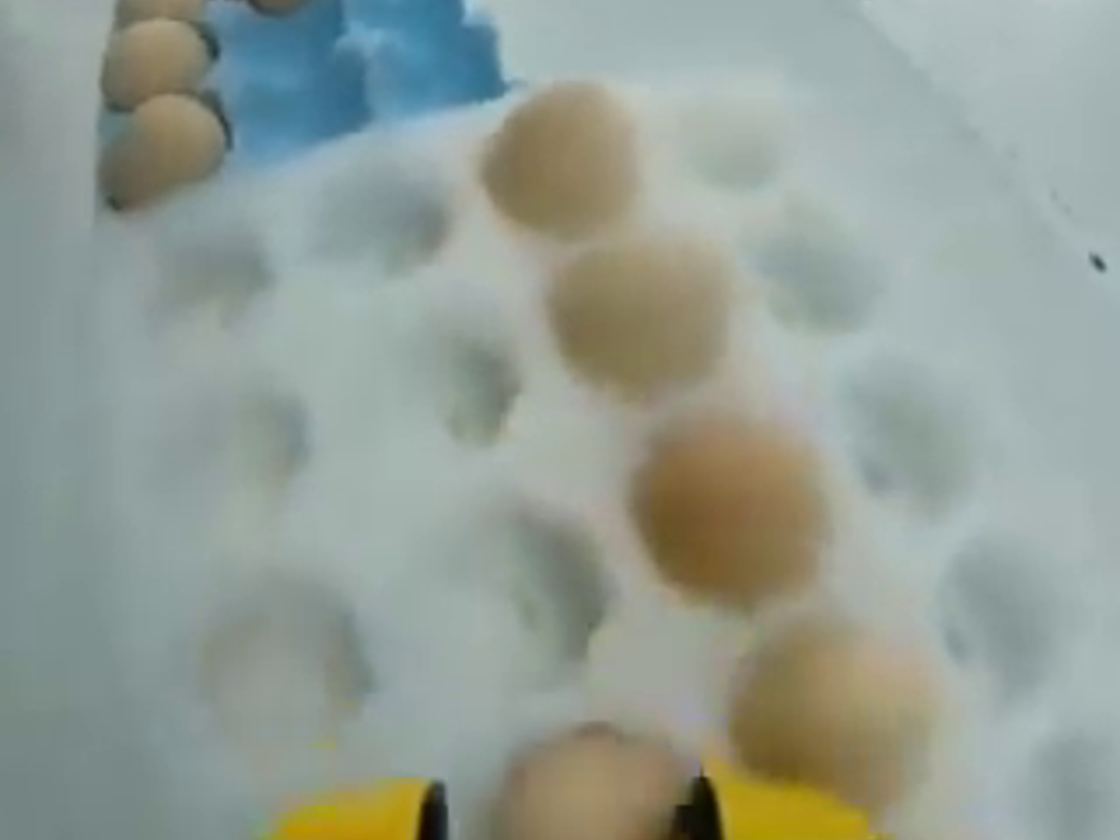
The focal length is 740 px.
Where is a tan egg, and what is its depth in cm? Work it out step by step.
Location: (726, 498)
Edge pixels: (707, 418), (754, 605)
Size in pixels = sqrt((754 - 707)^2 + (605 - 418)^2) = 193 px
Actual size: about 4.1 cm
Depth = focal length * actual size / size in pixels = 740 * 4.1 / 193 = 15.7 cm
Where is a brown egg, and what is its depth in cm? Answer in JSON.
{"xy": [827, 708], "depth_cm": 12.9}
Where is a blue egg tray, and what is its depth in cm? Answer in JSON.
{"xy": [386, 47], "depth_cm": 22.4}
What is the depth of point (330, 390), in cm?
16.9
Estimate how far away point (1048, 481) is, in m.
0.176
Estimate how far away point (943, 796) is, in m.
0.130
